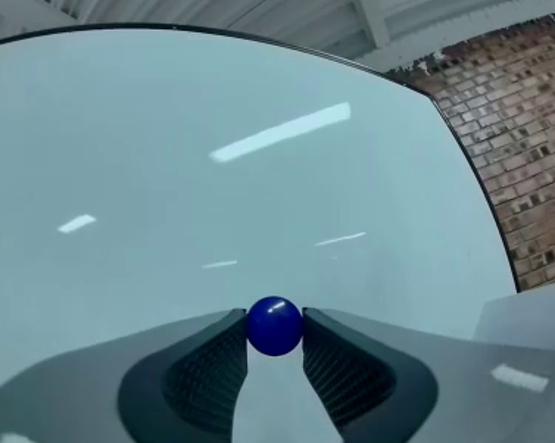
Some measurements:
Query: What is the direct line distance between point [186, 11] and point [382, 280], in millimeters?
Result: 1737
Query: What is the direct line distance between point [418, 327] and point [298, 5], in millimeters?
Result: 1757
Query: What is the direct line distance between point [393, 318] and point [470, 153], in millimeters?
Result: 1080
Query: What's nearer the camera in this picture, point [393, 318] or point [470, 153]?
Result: point [393, 318]
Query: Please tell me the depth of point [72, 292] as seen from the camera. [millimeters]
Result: 114
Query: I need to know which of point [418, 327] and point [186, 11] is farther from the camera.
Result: point [186, 11]
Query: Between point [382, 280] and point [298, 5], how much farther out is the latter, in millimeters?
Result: 874
